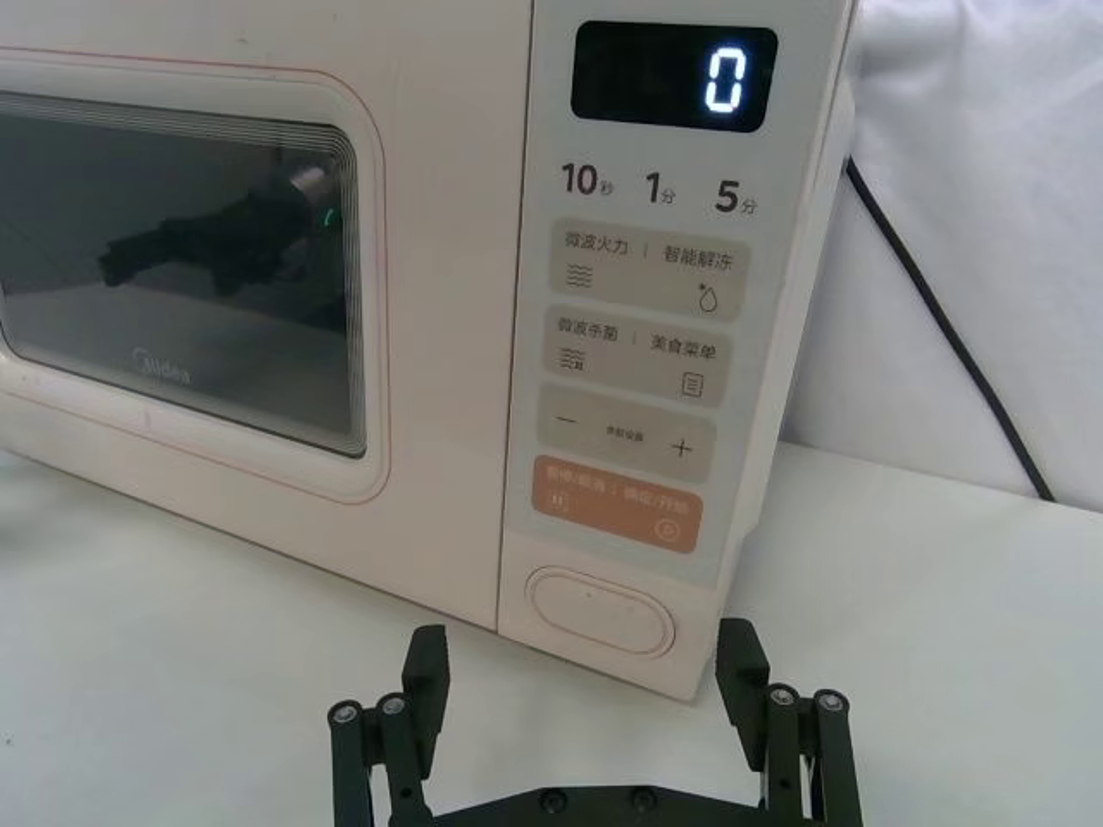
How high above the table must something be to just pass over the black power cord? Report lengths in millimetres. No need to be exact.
approx. 193 millimeters
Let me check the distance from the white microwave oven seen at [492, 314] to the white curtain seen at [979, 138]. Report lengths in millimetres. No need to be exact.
approx. 344 millimeters
